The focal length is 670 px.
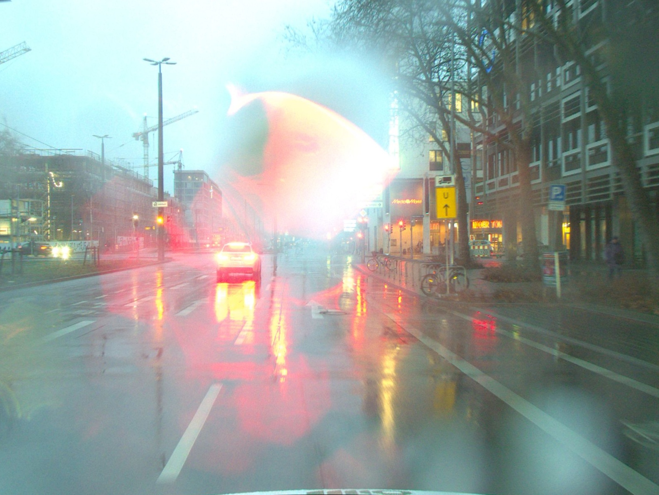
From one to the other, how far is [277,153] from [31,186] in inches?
1056

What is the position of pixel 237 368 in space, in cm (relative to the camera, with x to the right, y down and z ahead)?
(-114, 143, 820)

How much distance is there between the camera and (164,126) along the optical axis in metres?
49.6

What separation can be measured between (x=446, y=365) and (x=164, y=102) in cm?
3633

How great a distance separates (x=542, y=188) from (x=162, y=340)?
38.0 metres

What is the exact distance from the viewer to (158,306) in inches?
1980

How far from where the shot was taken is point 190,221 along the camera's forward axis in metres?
50.7

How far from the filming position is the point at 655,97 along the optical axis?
87.2ft

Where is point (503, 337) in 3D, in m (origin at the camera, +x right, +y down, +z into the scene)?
(4.72, 2.31, 18.08)

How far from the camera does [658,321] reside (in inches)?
505

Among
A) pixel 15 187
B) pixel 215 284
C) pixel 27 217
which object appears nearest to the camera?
pixel 15 187

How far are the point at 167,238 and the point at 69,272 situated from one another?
65.4 feet

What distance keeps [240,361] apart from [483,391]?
12.4m

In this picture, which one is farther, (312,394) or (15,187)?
(312,394)

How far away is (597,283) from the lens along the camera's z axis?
1916 centimetres

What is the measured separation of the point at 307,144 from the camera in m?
50.8

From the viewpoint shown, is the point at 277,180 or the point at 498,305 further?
the point at 277,180

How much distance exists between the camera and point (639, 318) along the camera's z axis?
13.7m

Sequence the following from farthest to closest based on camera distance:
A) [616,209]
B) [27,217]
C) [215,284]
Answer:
1. [27,217]
2. [215,284]
3. [616,209]

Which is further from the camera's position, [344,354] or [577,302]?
[344,354]

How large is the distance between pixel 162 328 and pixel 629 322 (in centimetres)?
4126

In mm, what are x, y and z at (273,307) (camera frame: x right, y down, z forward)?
(-2452, 2481, 29014)

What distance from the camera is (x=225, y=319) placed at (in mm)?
28831
